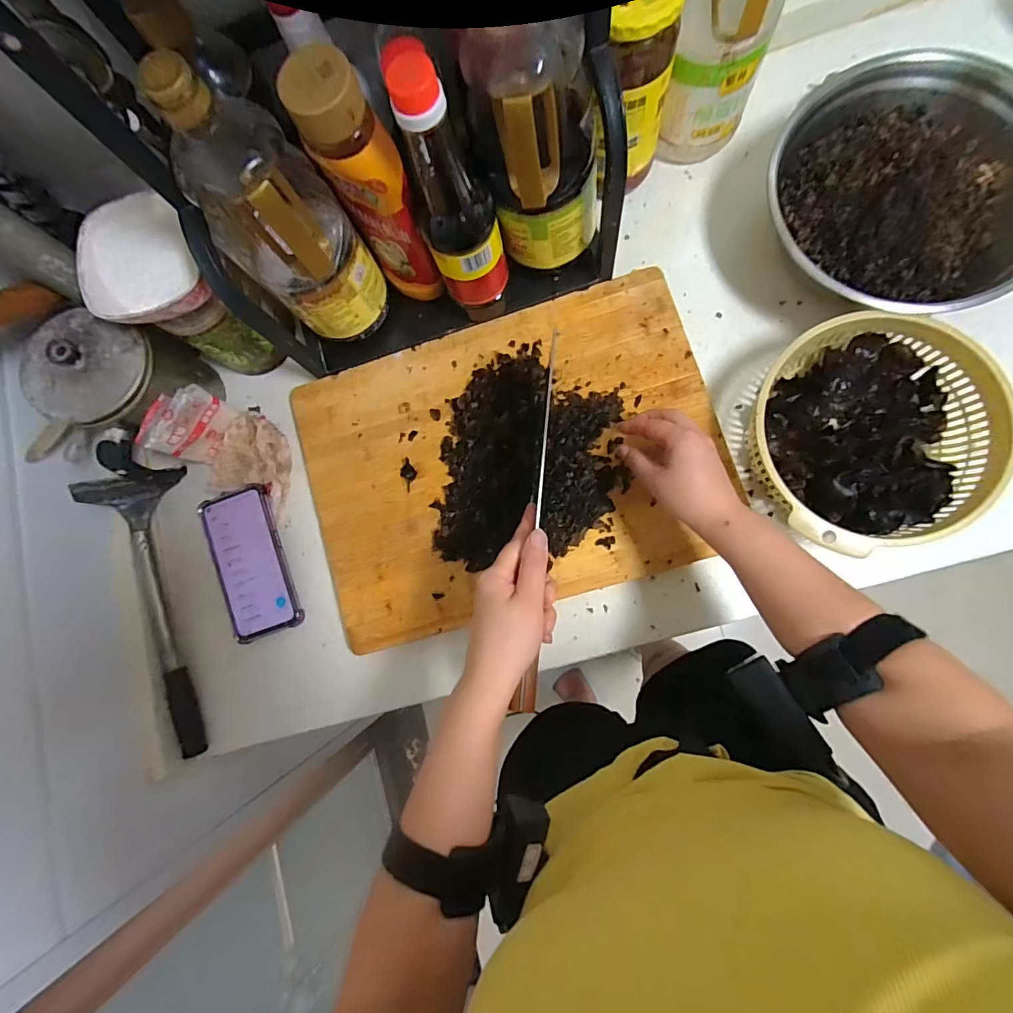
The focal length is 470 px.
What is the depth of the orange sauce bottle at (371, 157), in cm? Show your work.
Edges: (296, 48), (435, 300)
Real size ≈ 24.7 cm
Apparent size = √((435 − 296)² + (300 − 48)²) = 288 px
Depth = focal length × real size / apparent size = 470 × 24.7 / 288 = 40.3 cm
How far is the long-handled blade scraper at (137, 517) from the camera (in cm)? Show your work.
Edges: (157, 470), (183, 759)
Real size ≈ 32.1 cm
Apparent size = √((183 − 157)² + (759 − 470)²) = 290 px
Depth = focal length × real size / apparent size = 470 × 32.1 / 290 = 52.0 cm
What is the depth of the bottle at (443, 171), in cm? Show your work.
Edges: (413, 46), (484, 320)
Real size ≈ 24.0 cm
Apparent size = √((484 − 413)² + (320 − 46)²) = 283 px
Depth = focal length × real size / apparent size = 470 × 24.0 / 283 = 39.9 cm
